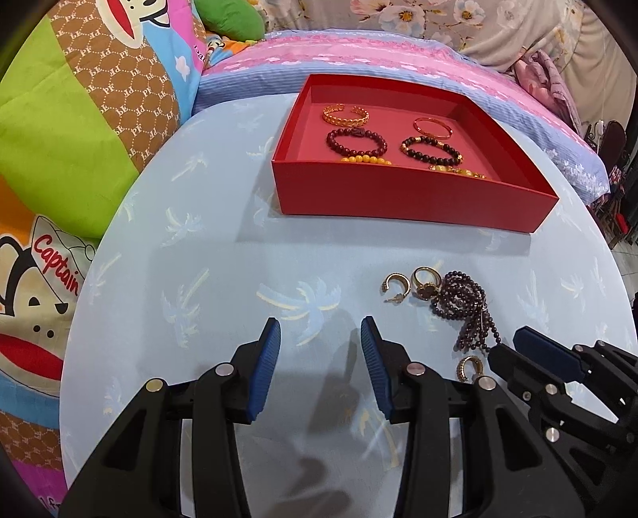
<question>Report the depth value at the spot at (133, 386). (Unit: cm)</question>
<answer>11.1cm</answer>
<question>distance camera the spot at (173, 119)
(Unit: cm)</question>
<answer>28.9cm</answer>
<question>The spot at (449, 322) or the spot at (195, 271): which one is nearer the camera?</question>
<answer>the spot at (449, 322)</answer>
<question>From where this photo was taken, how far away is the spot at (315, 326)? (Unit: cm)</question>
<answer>13.9cm</answer>
